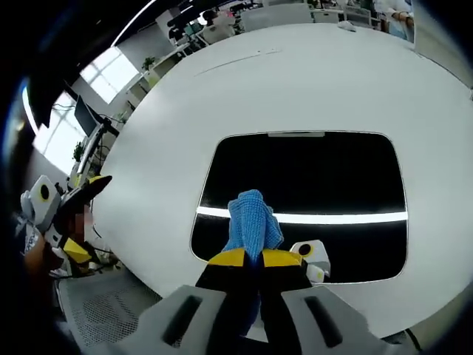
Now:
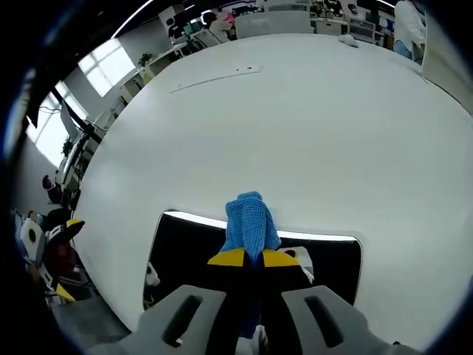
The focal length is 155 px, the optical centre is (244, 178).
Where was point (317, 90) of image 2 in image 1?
[325, 60]
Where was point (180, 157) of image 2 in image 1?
[222, 109]
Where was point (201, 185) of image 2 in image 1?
[248, 120]
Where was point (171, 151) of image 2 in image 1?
[211, 108]
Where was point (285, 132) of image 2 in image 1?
[308, 83]
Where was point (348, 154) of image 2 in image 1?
[357, 94]
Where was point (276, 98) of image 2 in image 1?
[295, 66]
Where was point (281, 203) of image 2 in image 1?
[319, 120]
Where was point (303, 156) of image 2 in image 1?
[325, 95]
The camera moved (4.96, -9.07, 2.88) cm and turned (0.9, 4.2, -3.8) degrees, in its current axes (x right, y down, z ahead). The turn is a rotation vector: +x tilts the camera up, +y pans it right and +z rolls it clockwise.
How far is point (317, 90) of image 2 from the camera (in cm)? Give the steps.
Match in image 1: (325, 60)
Lens distortion: too large to triangulate
Depth by eye ≈ 23.0 cm
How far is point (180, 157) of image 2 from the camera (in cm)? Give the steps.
Match in image 1: (222, 109)
Lens distortion: too large to triangulate
Depth by eye ≈ 22.8 cm
